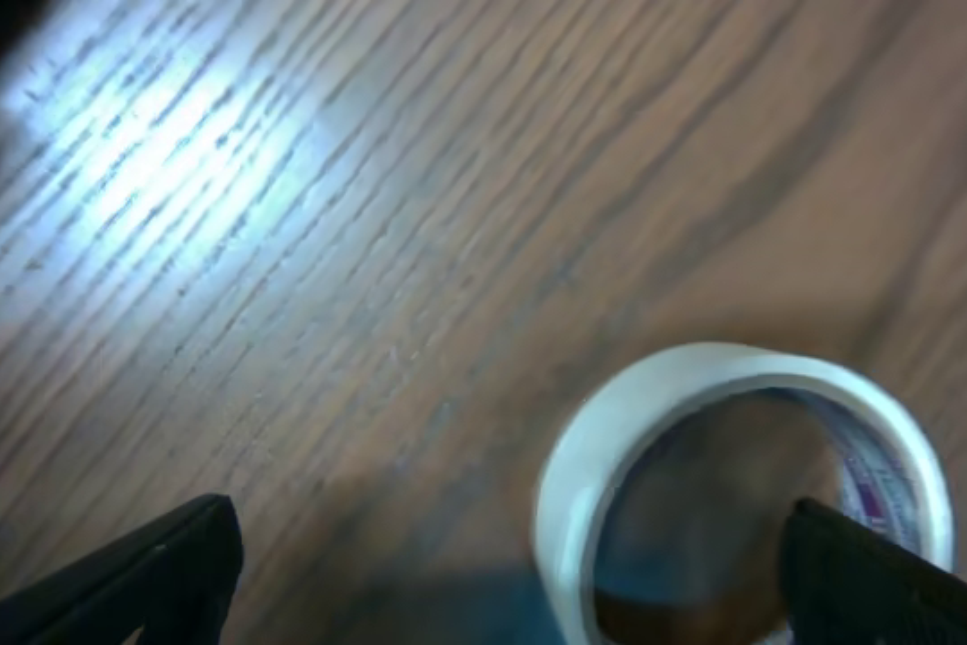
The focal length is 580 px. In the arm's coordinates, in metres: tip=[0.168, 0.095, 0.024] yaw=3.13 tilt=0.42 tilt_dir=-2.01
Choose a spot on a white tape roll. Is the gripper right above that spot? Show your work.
White tape roll: at (692, 375)
Where the gripper would land: (468, 456)
Offset right in the image ~ 0.043 m
Offset up in the image ~ 0.021 m
Image right, in the arm's axes = (cos(yaw), sin(yaw)) = (cos(3.13), sin(3.13)) = (-1.000, 0.012)
Image up, in the arm's axes = (-sin(yaw), cos(yaw)) = (-0.012, -1.000)
Move = offset right * image right + offset up * image up = 0.043 * (-1.000, 0.012) + 0.021 * (-0.012, -1.000) = (-0.043, -0.020) m
Target = tip + move = (0.168, 0.095) + (-0.043, -0.020) = (0.125, 0.075) m
Length of the move = sqrt((-0.043)**2 + (-0.020)**2) = 0.047 m
Lined up (within 0.02 m)? 0.047 >= 0.02, so no
